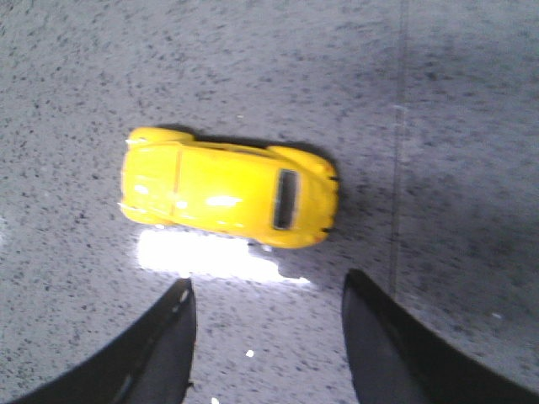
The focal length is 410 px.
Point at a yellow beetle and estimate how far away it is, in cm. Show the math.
Position in the image: (229, 188)
Edges: (121, 170), (337, 205)
Span in the image = sqrt((337 - 121)**2 + (205 - 170)**2) = 219 px
Physical span ~ 10.5 cm
Distance from the camera = focal length * physical span / span in the image = 410 * 10.5 / 219 = 19.7 cm
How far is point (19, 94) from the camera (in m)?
0.24
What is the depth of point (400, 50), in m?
0.20
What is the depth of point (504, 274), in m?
0.19
